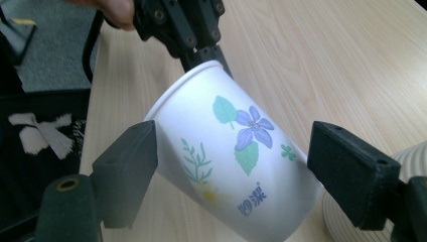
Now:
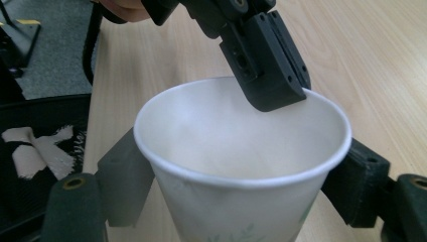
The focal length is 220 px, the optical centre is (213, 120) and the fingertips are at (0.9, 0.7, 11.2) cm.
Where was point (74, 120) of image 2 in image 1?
[71, 111]
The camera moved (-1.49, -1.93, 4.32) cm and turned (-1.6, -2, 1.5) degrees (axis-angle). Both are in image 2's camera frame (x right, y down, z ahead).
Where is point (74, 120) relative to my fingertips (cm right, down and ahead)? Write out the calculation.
Same point in image 1: (71, 111)
Lens distortion: small, but the point shifts too little to triangulate reliably
Depth by eye ≈ 28.7 cm
Right of the camera ≈ -18.3 cm
Down from the camera ≈ 0.0 cm
Offset = (right, down, depth) - fingertips = (-18.3, 0.0, 28.7) - (0.9, 0.7, 11.2) = (-19.2, -0.7, 17.5) cm
Would closing now pinch that exact spot? no
